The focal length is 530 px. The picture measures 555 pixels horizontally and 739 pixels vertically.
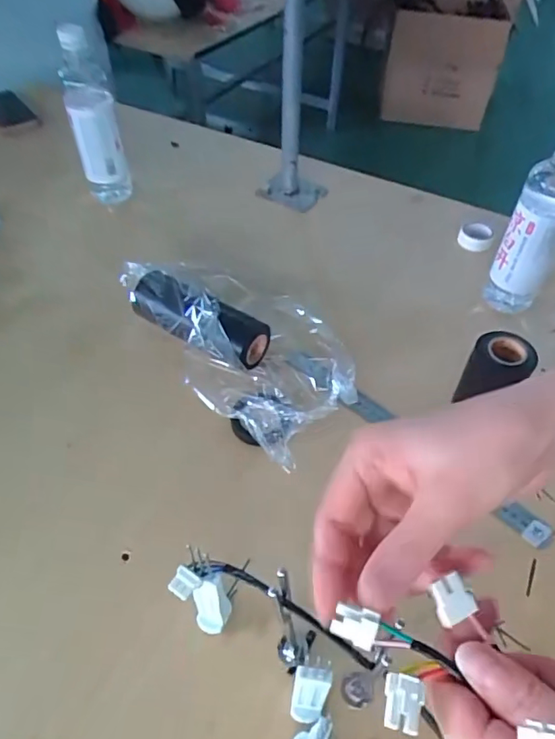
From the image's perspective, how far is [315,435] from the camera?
54.5 centimetres

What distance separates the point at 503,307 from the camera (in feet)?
2.223

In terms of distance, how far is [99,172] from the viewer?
791 mm

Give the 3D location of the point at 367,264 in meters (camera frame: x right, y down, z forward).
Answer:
(0.151, -0.176, 0.890)

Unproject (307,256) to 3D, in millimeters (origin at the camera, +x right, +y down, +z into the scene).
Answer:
(52, -191, 898)

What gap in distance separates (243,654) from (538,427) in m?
0.307

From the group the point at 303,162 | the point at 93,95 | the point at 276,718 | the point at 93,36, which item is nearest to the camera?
the point at 276,718

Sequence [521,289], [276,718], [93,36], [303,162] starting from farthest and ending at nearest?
[93,36] → [303,162] → [521,289] → [276,718]

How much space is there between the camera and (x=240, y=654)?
0.413 m

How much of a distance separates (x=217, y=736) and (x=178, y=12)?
6.283 feet

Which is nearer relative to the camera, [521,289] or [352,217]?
[521,289]

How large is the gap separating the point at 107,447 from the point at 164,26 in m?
1.644

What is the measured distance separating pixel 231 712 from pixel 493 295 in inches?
22.06

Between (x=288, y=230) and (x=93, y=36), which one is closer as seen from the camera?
(x=288, y=230)

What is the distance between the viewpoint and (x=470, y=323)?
68.4 cm

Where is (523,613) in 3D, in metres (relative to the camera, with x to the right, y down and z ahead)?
(0.217, 0.216, 0.453)

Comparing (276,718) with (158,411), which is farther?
(158,411)

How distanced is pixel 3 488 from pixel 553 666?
0.478 metres

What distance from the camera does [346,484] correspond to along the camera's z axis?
0.250 metres

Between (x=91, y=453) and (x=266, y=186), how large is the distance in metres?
0.526

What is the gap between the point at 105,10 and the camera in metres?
1.478

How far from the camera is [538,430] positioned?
229 mm

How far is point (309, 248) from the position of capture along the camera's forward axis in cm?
89.0
